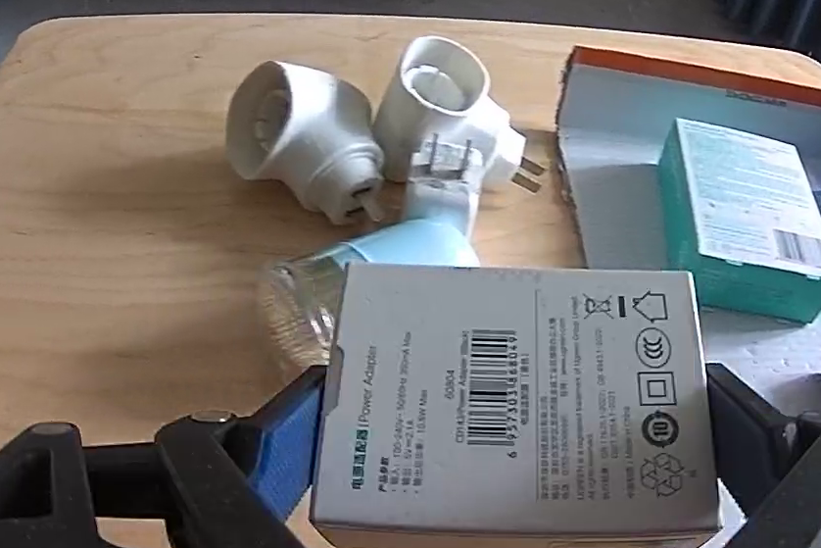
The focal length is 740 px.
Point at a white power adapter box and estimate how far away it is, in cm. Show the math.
Location: (522, 396)
Edge pixels: (323, 406), (711, 417)
Apparent span = sqrt((711 - 323)**2 + (417 - 406)**2) = 388 px
Physical span ~ 6.7 cm
Depth = focal length * physical span / apparent span = 740 * 6.7 / 388 = 12.8 cm
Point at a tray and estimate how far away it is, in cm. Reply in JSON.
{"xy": [620, 151], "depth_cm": 36.7}
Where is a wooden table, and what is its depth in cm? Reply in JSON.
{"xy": [62, 229], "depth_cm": 25.9}
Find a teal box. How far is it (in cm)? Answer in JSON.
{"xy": [752, 220], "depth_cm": 29.8}
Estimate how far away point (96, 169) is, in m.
0.290
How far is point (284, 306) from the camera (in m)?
0.209
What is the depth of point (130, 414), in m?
0.211
